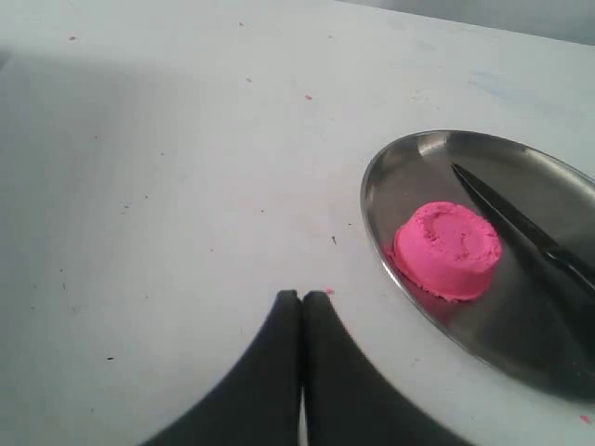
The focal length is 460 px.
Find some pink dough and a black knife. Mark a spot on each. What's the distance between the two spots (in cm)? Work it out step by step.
Pink dough: pixel (446, 249), depth ~ 30.3 cm
Black knife: pixel (507, 209), depth ~ 39.4 cm
Difference across the image ~ 8.5 cm
Depth difference = 39.4 - 30.3 = 9.1 cm
Distance = sqrt(difference across the image**2 + depth difference**2) = sqrt(8.5**2 + 9.1**2) = 12.5 cm
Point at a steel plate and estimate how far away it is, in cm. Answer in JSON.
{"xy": [390, 167], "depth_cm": 39.7}
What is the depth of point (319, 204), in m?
0.351
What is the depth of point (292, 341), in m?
0.089
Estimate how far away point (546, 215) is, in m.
0.400
